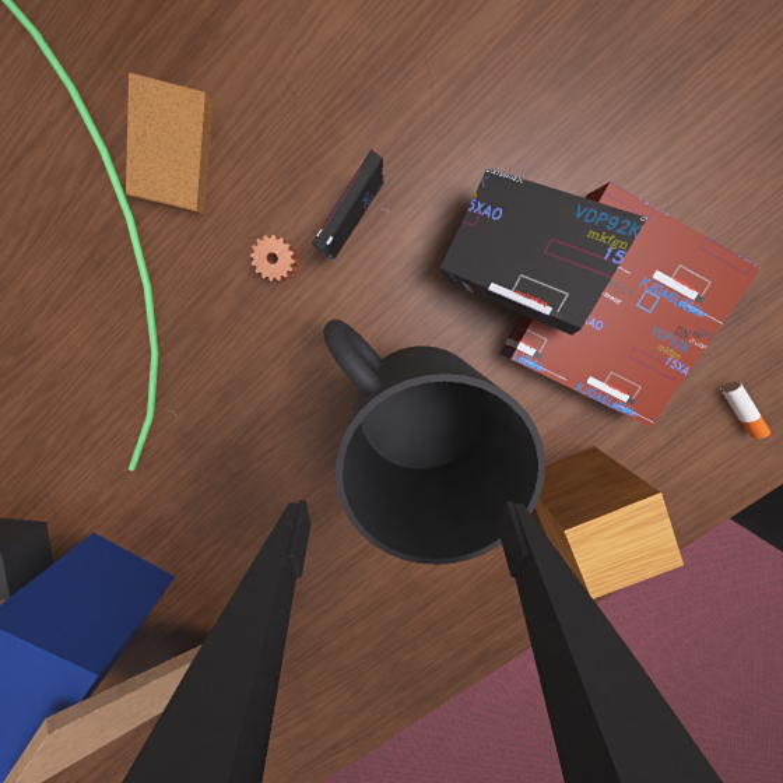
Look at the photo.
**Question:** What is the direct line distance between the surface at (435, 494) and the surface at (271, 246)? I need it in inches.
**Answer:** 6.9

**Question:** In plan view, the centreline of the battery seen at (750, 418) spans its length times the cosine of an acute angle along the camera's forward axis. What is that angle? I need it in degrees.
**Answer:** 39

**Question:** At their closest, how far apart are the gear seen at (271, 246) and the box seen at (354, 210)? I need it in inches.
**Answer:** 0.6

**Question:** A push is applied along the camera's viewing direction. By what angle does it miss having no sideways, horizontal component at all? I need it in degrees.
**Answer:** 15

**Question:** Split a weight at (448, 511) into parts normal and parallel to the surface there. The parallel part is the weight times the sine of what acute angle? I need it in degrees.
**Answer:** 90

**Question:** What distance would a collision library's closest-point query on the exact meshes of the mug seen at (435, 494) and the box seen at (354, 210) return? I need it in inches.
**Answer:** 1.4

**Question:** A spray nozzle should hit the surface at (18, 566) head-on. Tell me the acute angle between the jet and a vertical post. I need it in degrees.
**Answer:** 90

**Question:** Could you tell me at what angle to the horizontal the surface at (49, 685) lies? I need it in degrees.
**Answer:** 0

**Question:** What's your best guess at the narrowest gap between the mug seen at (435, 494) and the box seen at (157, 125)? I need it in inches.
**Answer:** 4.1

